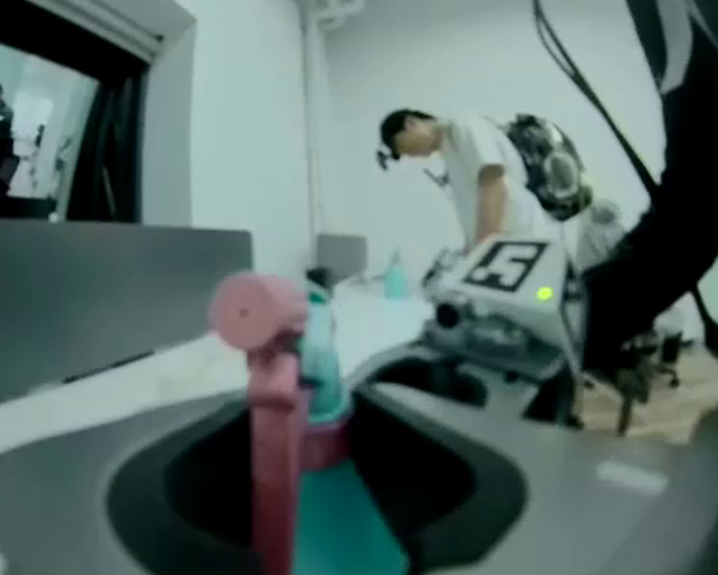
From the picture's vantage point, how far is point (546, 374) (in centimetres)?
14.4

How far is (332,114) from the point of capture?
1887mm

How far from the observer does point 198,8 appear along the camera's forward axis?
610 mm

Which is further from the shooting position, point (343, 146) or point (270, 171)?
point (343, 146)

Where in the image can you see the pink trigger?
[269, 407]

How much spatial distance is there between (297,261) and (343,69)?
61.13 inches

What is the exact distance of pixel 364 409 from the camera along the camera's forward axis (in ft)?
0.321

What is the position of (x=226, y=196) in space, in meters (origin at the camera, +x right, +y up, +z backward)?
(-0.454, 0.312, -0.890)

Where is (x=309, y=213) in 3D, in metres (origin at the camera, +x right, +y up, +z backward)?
(-0.299, 0.449, -1.691)

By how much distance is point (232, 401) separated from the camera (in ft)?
0.268

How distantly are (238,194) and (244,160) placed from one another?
15.4 centimetres

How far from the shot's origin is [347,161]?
1.949 meters

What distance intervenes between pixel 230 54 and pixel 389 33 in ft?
5.017

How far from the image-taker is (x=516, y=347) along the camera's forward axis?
16.4cm

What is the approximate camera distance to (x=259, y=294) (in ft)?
0.198

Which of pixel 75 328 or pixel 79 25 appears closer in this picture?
pixel 75 328

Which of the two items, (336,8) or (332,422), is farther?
(336,8)

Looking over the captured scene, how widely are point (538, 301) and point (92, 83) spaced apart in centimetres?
144.2
